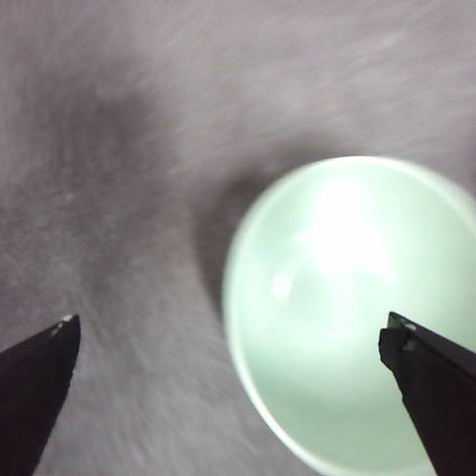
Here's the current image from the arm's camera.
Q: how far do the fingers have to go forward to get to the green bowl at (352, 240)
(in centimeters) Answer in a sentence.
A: The green bowl at (352, 240) lies ahead of the gripper tips, along the gripper axis, by 11.6 centimeters.
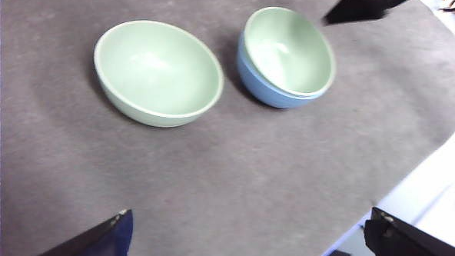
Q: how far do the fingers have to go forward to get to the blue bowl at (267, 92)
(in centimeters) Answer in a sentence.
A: The blue bowl at (267, 92) lies ahead of the gripper tips, along the gripper axis, by 34.0 centimeters.
